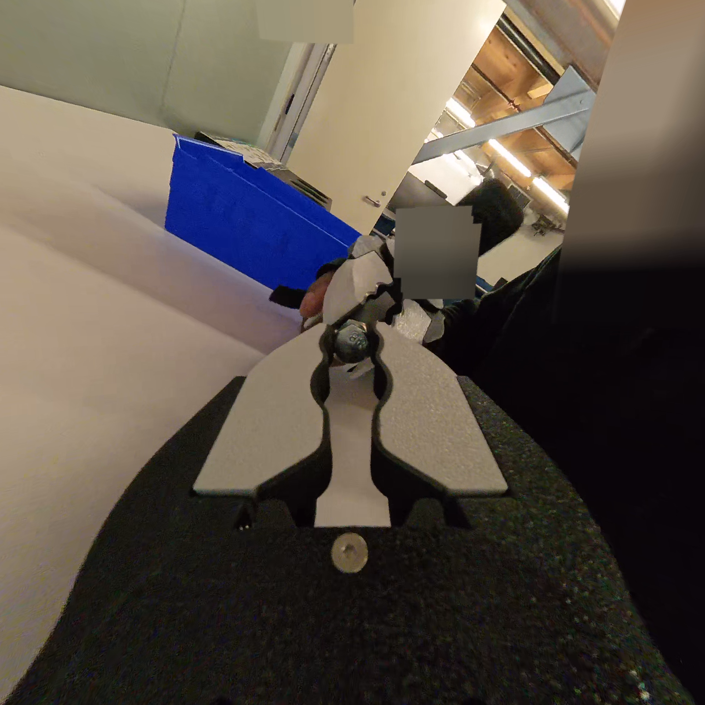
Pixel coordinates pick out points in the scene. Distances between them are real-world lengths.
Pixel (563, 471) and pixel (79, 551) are 31.9 cm apart.
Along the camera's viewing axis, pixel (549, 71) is 299.6 cm out.
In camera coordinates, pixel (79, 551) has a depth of 11.3 cm.
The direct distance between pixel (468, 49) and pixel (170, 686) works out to 317.8 cm.
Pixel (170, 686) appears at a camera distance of 3.7 cm.
